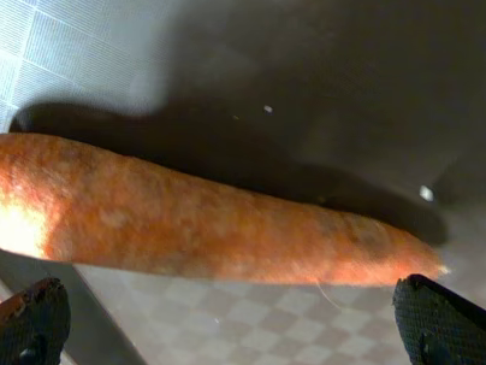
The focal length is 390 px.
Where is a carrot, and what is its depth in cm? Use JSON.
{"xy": [61, 201], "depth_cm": 8.1}
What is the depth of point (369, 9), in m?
0.086
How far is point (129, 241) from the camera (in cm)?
8.5
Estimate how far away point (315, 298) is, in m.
0.139
